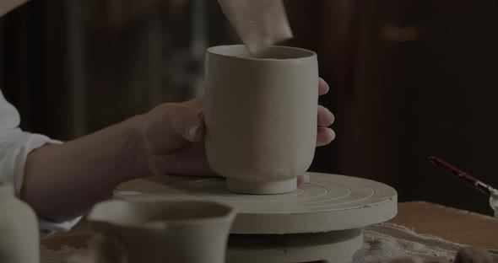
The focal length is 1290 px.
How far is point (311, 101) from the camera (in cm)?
109.2
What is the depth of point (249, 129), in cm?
107.1
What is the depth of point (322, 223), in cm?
104.2
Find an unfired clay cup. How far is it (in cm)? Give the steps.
Pixel: (260, 116)
Edge pixels: (262, 54), (262, 192)
Size in pixels = 192 − 54 = 138 px
Real size ≈ 11.6 cm
Depth = focal length × real size ÷ size in pixels = 1290 × 11.6 ÷ 138 = 108.4 cm
